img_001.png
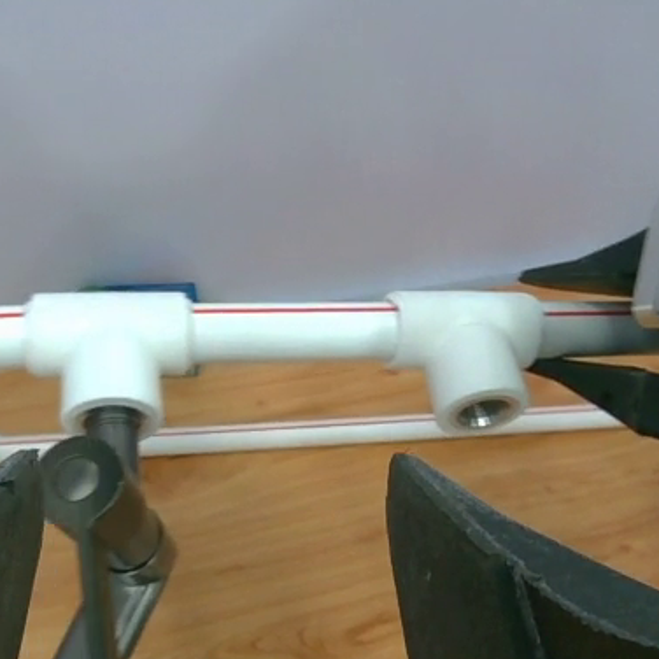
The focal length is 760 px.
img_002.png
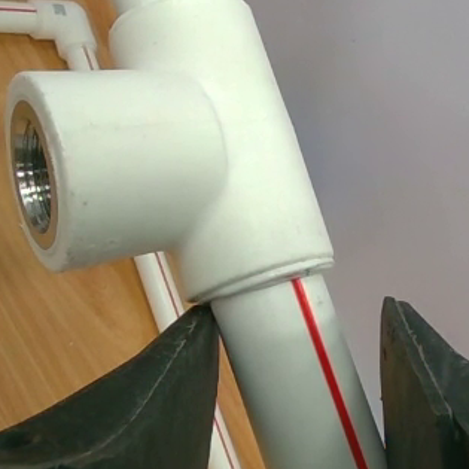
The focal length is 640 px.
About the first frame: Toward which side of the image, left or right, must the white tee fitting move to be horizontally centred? left
